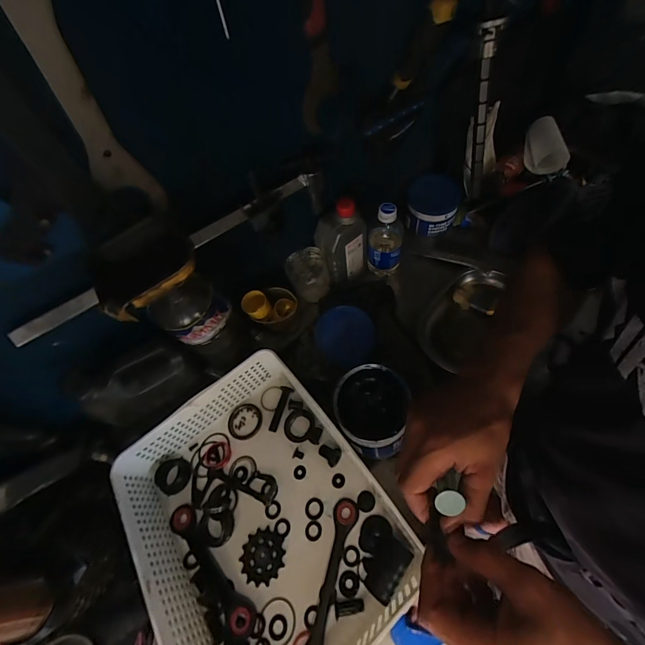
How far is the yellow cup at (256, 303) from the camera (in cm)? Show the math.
Endpoints: (256, 290), (256, 321)
True size: about 4.9 cm
Size in pixels = 321 - 290 = 31 px
Focal length: about 350 px
Depth = focal length * true size / size in pixels = 350 * 4.9 / 31 = 55.3 cm
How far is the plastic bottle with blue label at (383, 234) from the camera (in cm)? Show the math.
Endpoints: (387, 202), (383, 275)
True size: about 13.3 cm
Size in pixels = sqrt((387 - 383)^2 + (275 - 202)^2) = 73 px
Depth = focal length * true size / size in pixels = 350 * 13.3 / 73 = 63.8 cm
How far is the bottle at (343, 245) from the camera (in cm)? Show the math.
Endpoints: (341, 197), (341, 283)
True size: about 15.2 cm
Size in pixels = 283 - 197 = 86 px
Depth = focal length * true size / size in pixels = 350 * 15.2 / 86 = 61.9 cm
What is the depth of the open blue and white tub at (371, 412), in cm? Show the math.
Endpoints: (371, 363), (371, 461)
True size: about 13.7 cm
Size in pixels = 461 - 363 = 98 px
Depth = focal length * true size / size in pixels = 350 * 13.7 / 98 = 48.9 cm
